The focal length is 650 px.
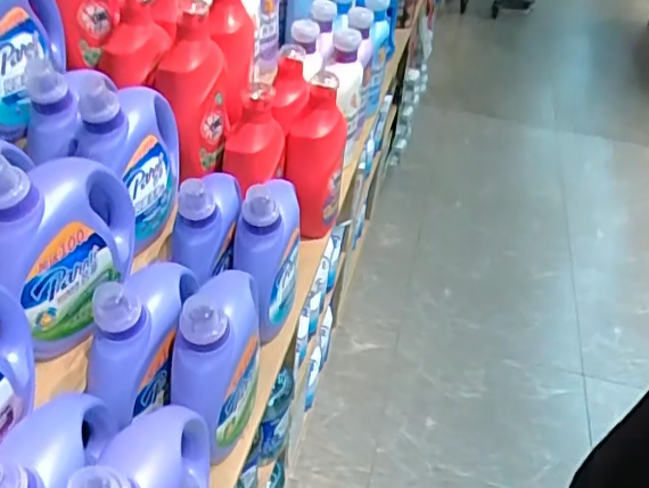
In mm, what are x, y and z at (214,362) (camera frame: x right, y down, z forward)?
(-140, 150, 827)

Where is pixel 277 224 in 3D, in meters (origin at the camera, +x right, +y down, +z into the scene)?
(-0.077, -0.032, 1.055)

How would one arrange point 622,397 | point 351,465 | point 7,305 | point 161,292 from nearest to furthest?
point 7,305, point 161,292, point 351,465, point 622,397

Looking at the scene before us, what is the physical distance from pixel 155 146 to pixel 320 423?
126.2cm

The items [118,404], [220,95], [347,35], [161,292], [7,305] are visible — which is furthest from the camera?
[347,35]

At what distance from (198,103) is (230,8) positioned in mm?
269

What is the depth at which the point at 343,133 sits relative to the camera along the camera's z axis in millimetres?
1410

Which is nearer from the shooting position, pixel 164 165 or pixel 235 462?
pixel 235 462

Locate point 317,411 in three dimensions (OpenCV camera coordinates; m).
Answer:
(-0.024, 0.539, 2.097)

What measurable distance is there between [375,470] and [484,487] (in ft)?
1.100

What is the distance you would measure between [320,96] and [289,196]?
27.1cm

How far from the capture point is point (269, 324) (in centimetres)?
112.6

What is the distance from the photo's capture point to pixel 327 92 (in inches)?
51.03

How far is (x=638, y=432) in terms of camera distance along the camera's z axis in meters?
0.393

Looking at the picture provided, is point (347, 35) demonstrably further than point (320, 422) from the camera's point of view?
No

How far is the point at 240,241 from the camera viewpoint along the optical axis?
3.425ft

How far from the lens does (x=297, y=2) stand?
1.821 m

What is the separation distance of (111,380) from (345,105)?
3.019 ft

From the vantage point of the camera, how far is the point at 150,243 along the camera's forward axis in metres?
1.128

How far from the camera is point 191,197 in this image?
39.43 inches

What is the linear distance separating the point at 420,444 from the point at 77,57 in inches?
58.04

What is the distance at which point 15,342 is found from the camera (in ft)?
2.585

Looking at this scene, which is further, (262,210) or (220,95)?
(220,95)
